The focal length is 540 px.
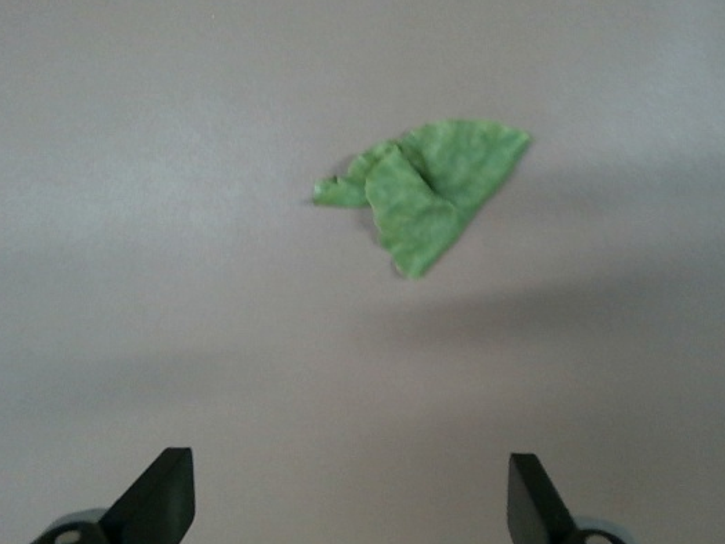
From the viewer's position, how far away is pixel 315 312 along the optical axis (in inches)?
14.87

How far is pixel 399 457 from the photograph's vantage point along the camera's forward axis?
0.39 metres

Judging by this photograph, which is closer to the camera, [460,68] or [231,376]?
[460,68]

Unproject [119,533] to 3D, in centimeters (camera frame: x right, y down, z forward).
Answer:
(-5.2, 5.6, 11.5)

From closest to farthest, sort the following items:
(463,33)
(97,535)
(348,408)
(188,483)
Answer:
(97,535)
(188,483)
(463,33)
(348,408)

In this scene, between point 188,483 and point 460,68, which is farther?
point 460,68

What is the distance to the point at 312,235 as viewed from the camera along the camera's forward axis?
0.37 m

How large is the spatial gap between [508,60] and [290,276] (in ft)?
0.68

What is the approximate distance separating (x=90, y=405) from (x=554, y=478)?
344 millimetres

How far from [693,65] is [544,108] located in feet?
0.33

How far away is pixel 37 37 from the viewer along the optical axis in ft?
1.17

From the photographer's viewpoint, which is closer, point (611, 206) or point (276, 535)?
point (611, 206)

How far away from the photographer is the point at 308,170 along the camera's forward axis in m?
0.36

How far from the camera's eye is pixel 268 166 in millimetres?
365

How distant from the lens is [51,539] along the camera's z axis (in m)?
0.10

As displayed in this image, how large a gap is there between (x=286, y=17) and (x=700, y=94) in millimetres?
278

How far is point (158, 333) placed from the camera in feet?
1.26

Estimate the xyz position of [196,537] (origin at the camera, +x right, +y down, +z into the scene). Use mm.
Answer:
(-125, 201, 406)

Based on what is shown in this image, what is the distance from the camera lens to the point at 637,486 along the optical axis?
1.267 feet

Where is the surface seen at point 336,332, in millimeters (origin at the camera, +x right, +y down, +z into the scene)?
(-18, 42, 379)

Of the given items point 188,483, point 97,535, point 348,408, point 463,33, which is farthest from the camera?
point 348,408

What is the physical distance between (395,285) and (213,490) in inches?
8.11

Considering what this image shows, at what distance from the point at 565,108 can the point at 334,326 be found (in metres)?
0.21
